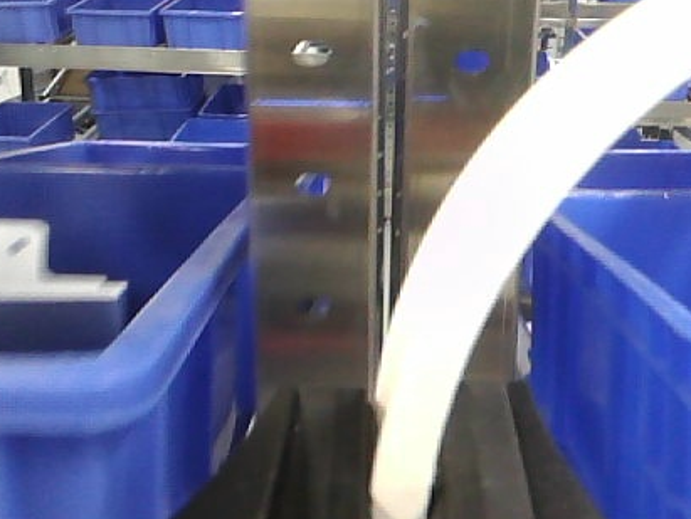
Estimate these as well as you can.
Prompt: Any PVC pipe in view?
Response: Yes.

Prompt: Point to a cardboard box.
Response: Not in this picture.

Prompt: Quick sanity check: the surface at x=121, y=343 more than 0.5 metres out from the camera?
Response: No.

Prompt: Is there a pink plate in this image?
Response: No.

